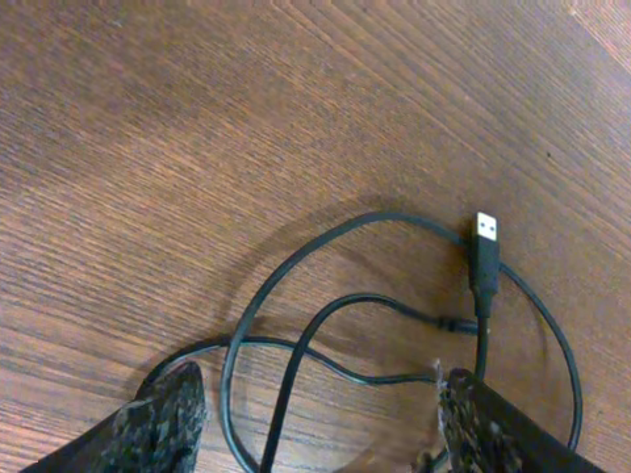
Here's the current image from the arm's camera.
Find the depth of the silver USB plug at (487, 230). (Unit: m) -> ~0.202 m
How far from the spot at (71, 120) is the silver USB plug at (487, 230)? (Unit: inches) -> ~7.0 in
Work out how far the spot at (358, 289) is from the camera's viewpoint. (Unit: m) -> ~0.185 m
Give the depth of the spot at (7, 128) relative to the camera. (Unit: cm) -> ~14.3 cm
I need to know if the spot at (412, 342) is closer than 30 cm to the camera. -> yes
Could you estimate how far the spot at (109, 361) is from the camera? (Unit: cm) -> ~15.1 cm
